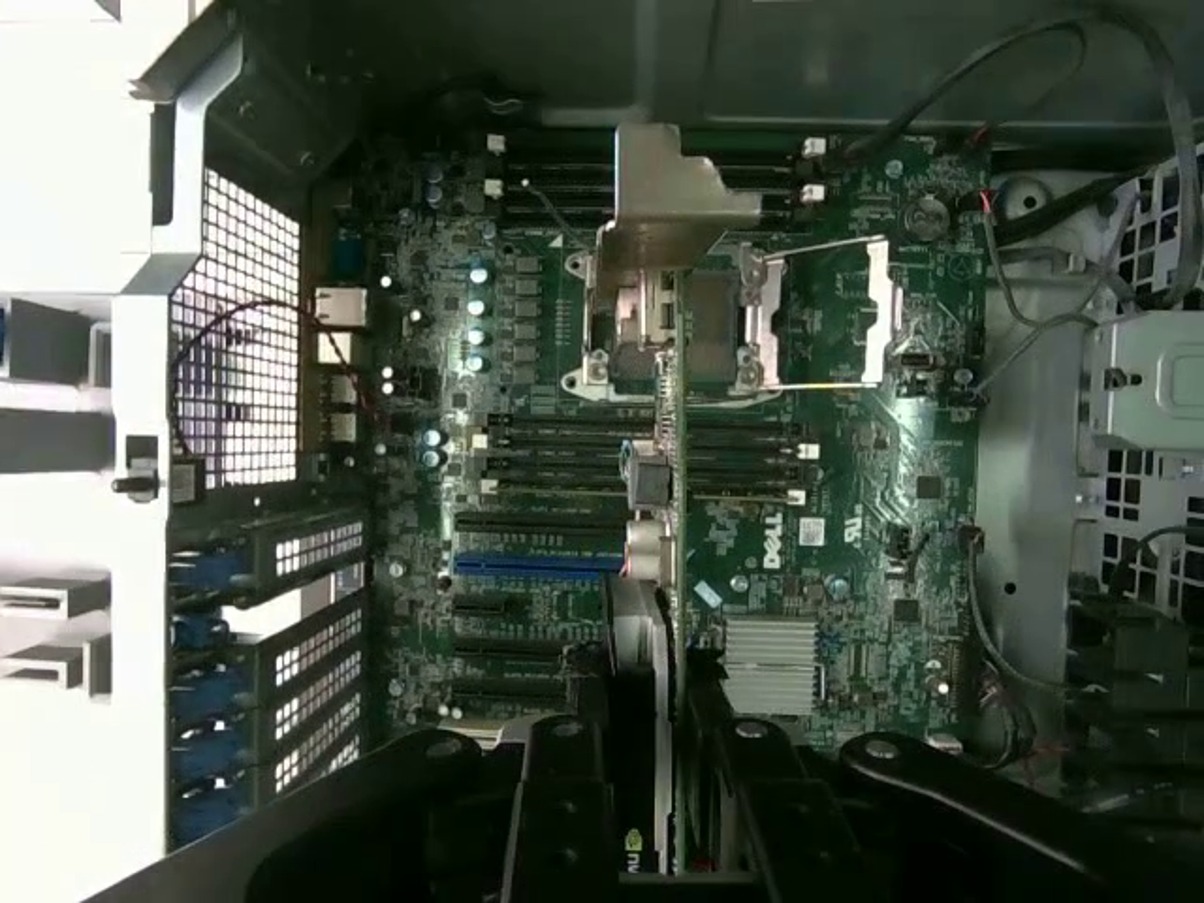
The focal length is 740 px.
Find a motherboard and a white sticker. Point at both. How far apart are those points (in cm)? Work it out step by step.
Motherboard: at (830, 446), depth ≈ 34.5 cm
White sticker: at (813, 527), depth ≈ 34.7 cm
Offset in the image plane ≈ 3.9 cm
Depth offset = 34.7 − 34.5 = 0.2 cm
Total distance = √(offset in the image plane² + depth offset²) = √(3.9² + 0.2²) = 3.9 cm
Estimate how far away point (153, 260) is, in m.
0.222
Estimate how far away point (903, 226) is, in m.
0.337
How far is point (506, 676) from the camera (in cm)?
35.9
